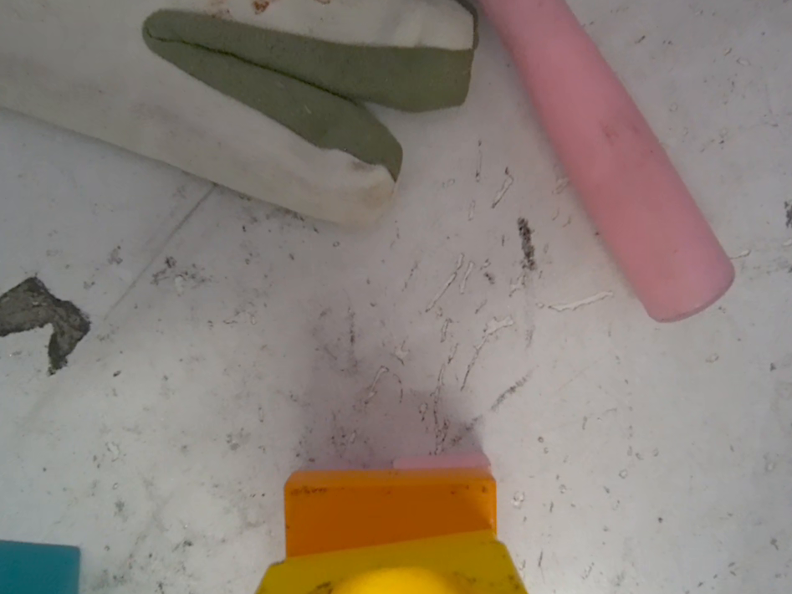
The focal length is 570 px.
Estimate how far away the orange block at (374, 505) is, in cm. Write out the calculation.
True size ≈ 5.7 cm
Edge pixels: (285, 516), (496, 492)
Size in the image = √((496 - 285)² + (516 - 492)²) = 212 px
Distance from the camera = focal length · true size / size in the image = 570 · 5.7 / 212 = 15.3 cm
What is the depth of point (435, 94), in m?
0.167
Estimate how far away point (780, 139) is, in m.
0.177
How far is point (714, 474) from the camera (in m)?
0.185
